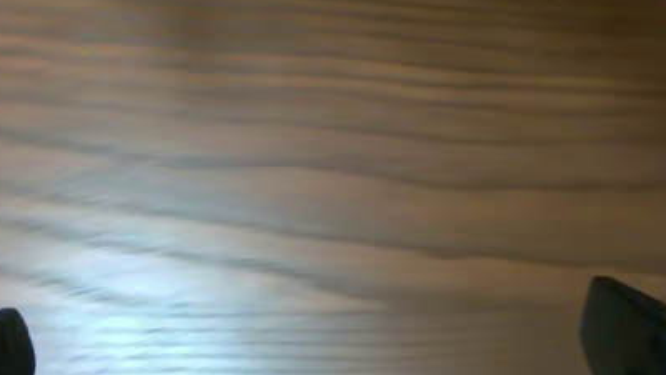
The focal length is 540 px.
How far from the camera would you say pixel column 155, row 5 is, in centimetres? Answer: 16.2 centimetres.
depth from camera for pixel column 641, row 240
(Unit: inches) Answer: 8.7 inches.
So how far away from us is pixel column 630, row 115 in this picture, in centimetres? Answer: 20.4 centimetres.
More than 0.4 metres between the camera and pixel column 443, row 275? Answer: No.
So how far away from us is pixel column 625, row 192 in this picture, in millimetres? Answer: 213 millimetres.
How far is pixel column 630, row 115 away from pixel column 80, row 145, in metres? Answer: 0.194 metres.
